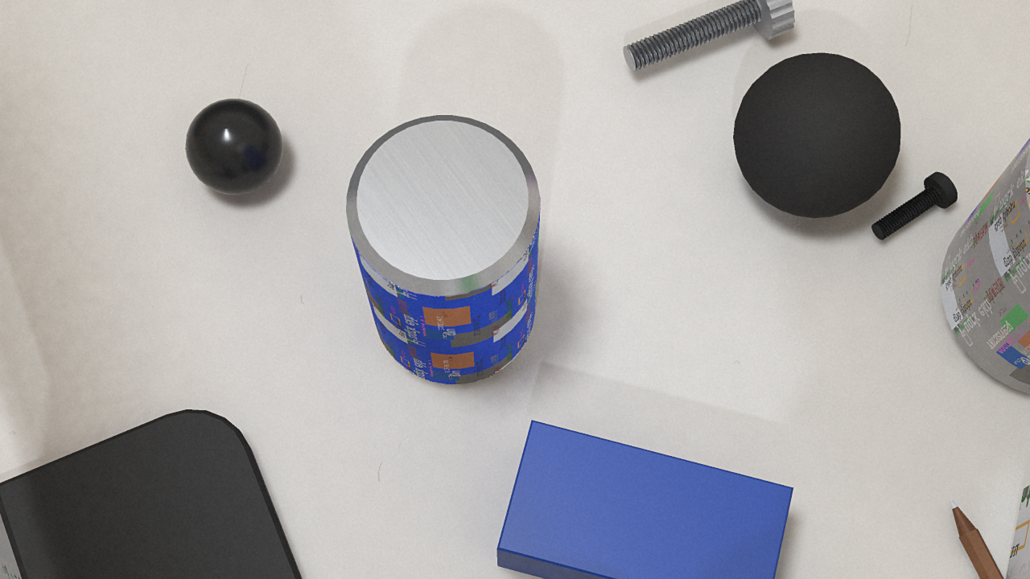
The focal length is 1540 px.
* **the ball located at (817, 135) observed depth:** 59 cm
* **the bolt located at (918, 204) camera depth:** 64 cm
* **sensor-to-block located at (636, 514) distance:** 56 cm
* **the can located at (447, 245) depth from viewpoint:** 51 cm
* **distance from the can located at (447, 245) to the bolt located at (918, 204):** 23 cm
